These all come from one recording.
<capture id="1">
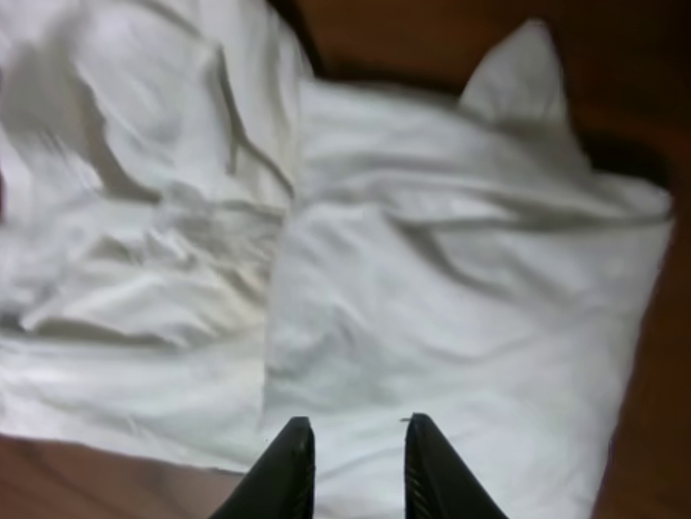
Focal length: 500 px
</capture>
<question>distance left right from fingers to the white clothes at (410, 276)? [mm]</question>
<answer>right: 20 millimetres</answer>
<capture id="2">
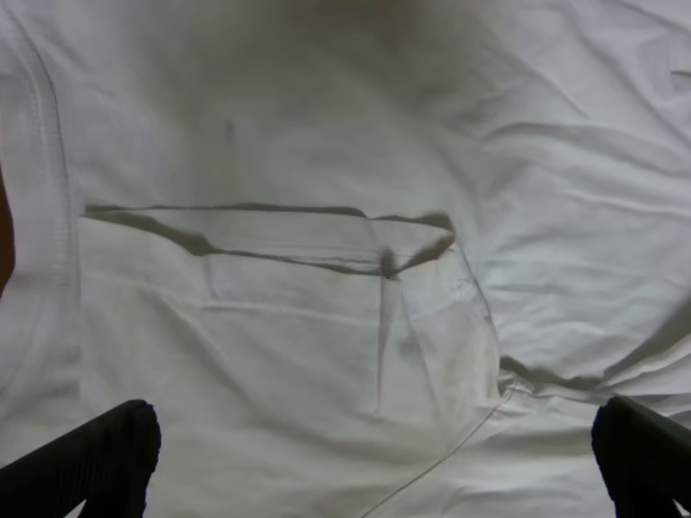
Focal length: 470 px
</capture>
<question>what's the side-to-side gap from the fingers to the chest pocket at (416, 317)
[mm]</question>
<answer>right: 20 millimetres</answer>
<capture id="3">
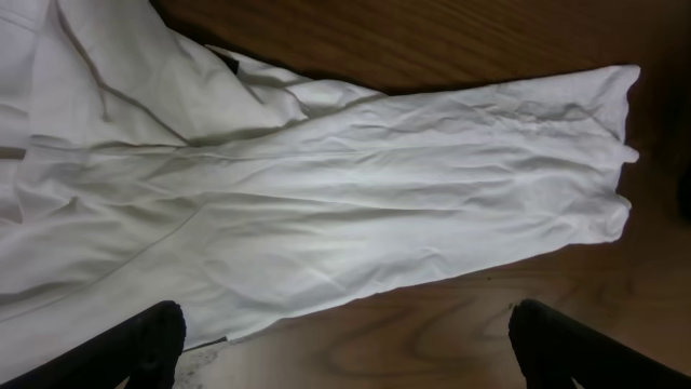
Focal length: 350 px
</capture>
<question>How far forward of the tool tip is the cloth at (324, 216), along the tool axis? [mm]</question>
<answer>169 millimetres</answer>
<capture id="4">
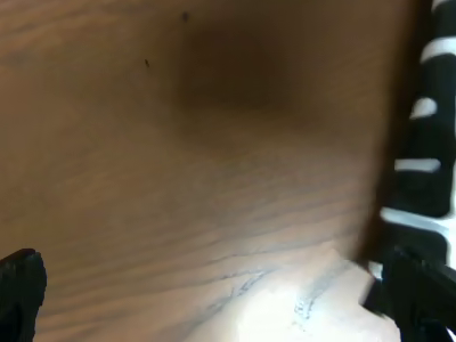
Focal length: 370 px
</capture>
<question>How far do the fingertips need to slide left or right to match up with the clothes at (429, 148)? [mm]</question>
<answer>right: 116 millimetres</answer>
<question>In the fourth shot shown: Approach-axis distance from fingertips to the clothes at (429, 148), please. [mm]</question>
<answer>104 millimetres</answer>
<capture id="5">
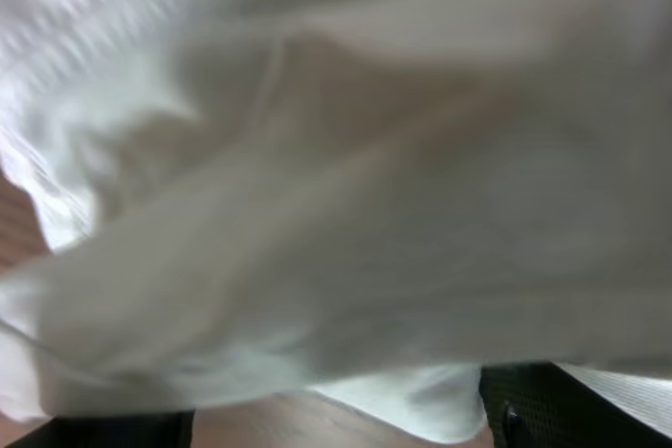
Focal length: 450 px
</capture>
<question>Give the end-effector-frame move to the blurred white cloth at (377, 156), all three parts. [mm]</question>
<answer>right: 8 millimetres, up: 42 millimetres, forward: 7 millimetres</answer>
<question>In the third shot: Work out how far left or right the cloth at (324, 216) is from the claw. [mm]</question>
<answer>left: 18 millimetres</answer>
